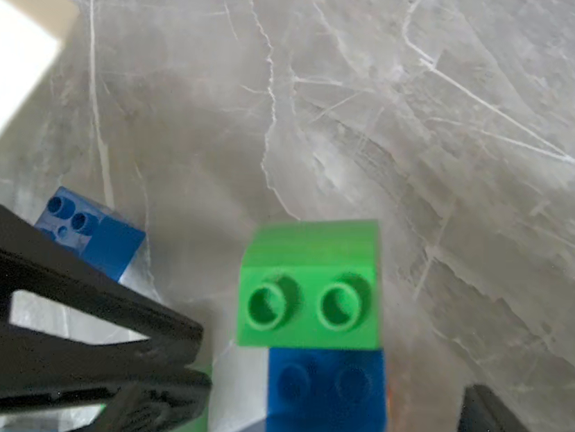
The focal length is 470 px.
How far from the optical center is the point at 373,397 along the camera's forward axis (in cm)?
11.7

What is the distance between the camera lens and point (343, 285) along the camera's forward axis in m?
0.106

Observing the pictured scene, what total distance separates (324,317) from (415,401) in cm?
13.0

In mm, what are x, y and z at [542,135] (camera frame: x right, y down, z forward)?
(126, -38, 224)

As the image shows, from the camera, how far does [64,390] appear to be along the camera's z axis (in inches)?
4.85

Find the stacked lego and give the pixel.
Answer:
(310, 407)

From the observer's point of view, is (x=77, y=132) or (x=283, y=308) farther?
(x=77, y=132)

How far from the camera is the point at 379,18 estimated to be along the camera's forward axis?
257 mm

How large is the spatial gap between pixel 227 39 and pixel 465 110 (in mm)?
144

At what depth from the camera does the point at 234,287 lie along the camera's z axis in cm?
24.2

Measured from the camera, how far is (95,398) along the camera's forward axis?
0.132 meters

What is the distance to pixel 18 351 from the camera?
118 mm

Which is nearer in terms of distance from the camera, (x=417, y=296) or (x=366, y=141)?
(x=417, y=296)

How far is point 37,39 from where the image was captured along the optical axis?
83mm

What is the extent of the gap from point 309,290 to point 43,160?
0.776 ft

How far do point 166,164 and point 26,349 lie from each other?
157mm

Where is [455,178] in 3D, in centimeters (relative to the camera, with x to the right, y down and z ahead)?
(8.3, -1.8, 22.9)
